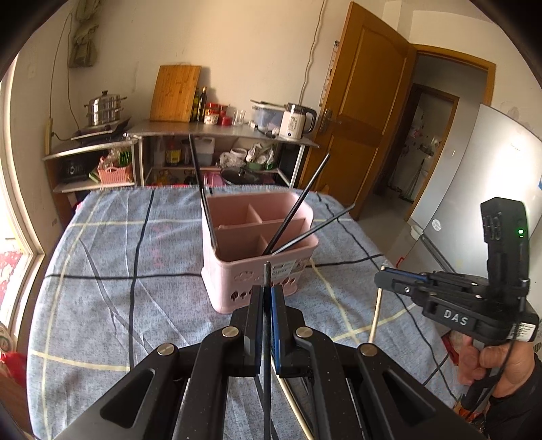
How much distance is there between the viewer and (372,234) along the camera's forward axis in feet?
6.562

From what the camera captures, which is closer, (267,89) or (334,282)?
(334,282)

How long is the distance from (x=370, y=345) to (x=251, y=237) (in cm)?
22.0

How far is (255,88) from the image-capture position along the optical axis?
1.274 metres

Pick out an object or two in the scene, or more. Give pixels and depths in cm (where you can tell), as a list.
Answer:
- pale chopstick [292,400]: 20.2 cm
- wooden stick [376,311]
- pink utensil basket [224,274]: 23.7 cm
- wooden door [362,112]: 125.4 cm
- black chopstick [267,338]
- kettle [296,122]: 112.3 cm

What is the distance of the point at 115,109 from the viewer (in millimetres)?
834

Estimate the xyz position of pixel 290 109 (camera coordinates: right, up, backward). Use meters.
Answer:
(0.134, 0.776, -1.097)

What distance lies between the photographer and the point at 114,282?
269 mm

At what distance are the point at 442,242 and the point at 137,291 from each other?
1128mm

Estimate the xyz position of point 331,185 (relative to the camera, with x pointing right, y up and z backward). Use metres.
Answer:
(0.531, 0.431, -1.660)

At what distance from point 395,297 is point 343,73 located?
4.676ft

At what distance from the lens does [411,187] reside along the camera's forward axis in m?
3.238

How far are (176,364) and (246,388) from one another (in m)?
0.201

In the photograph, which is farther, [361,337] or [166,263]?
[166,263]

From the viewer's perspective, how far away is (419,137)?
259.1 cm

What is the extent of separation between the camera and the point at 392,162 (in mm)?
2730

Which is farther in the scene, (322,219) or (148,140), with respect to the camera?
(148,140)

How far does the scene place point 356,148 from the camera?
1473mm
